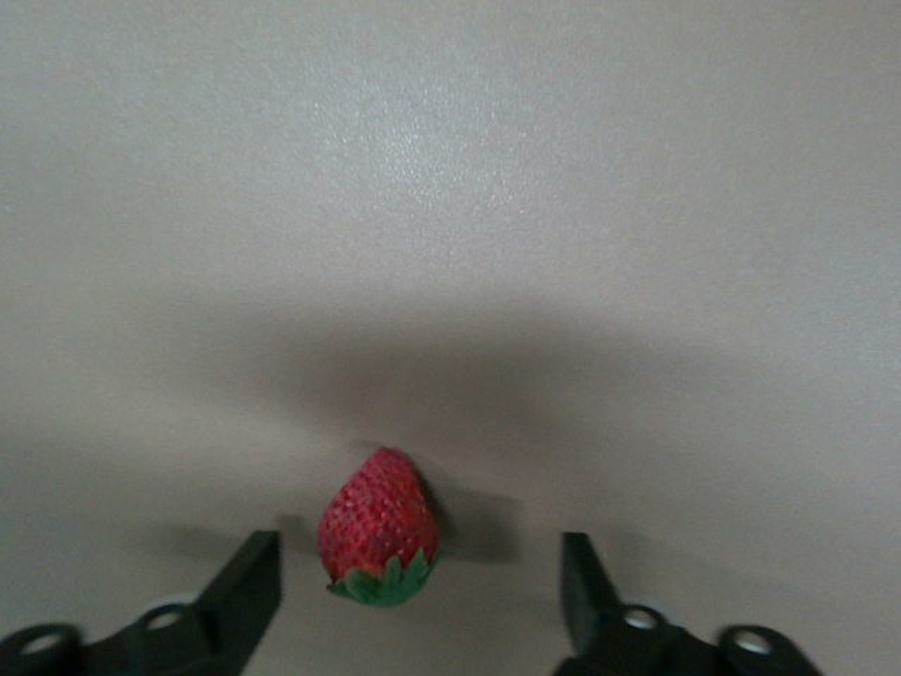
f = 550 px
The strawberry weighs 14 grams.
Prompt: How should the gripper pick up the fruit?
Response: Close the fingers gently around its sides so that it isn't squashed.

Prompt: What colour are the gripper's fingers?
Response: Black

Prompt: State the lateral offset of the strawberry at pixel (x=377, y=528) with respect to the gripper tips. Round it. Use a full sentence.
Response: The arm's lateral step to align the jaws with the strawberry at pixel (x=377, y=528) is 1 centimeter to the left.

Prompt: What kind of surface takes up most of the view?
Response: A plain, greyish-beige surface

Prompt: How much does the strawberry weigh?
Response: 14 grams

